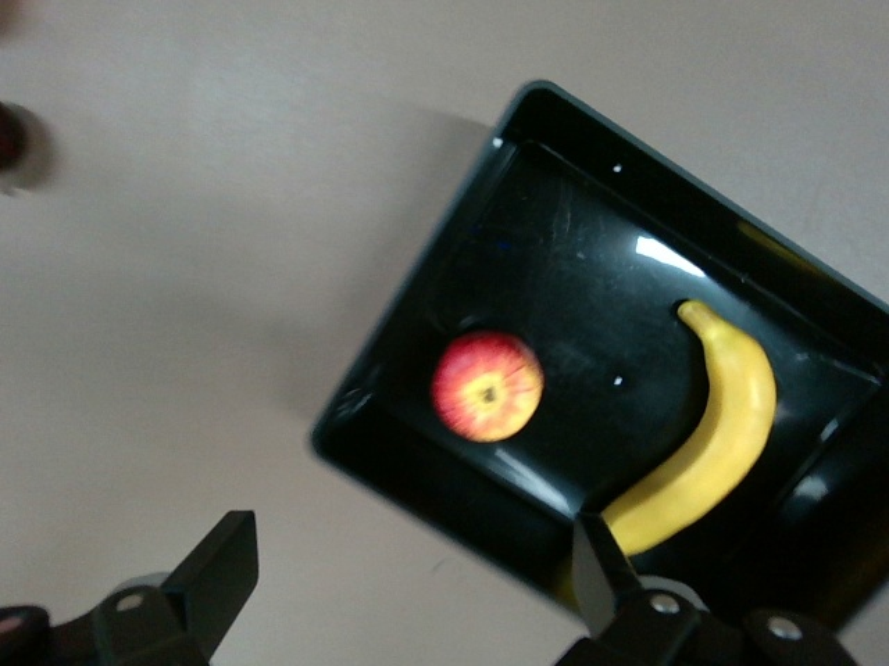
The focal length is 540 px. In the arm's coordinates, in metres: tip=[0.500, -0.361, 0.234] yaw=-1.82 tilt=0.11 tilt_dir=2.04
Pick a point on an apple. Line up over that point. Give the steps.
Apple: at (489, 373)
Where the gripper would land: (456, 393)
Offset right in the image ~ 0.021 m
Offset up in the image ~ 0.012 m
Image right, in the arm's axes = (cos(yaw), sin(yaw)) = (cos(-1.82), sin(-1.82)) = (-0.247, -0.969)
Image up, in the arm's axes = (-sin(yaw), cos(yaw)) = (0.969, -0.247)
Move = offset right * image right + offset up * image up = 0.021 * (-0.247, -0.969) + 0.012 * (0.969, -0.247) = (0.006, -0.023) m
Goal = tip + move = (0.500, -0.361) + (0.006, -0.023) = (0.506, -0.384) m
Distance to move = sqrt(0.006**2 + (-0.023)**2) = 0.024 m
Lined up before the move (within 0.02 m)? 0.024 >= 0.02, so no
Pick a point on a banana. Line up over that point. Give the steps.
Banana: at (727, 443)
Where the gripper would land: (456, 393)
Offset right in the image ~ 0.175 m
Offset up in the image ~ -0.039 m
Image right, in the arm's axes = (cos(yaw), sin(yaw)) = (cos(-1.82), sin(-1.82)) = (-0.247, -0.969)
Image up, in the arm's axes = (-sin(yaw), cos(yaw)) = (0.969, -0.247)
Move = offset right * image right + offset up * image up = 0.175 * (-0.247, -0.969) + (-0.039) * (0.969, -0.247) = (-0.081, -0.160) m
Goal = tip + move = (0.500, -0.361) + (-0.081, -0.160) = (0.419, -0.521) m
Distance to move = sqrt((-0.081)**2 + (-0.160)**2) = 0.179 m
Lined up before the move (within 0.02 m)? 0.179 >= 0.02, so no
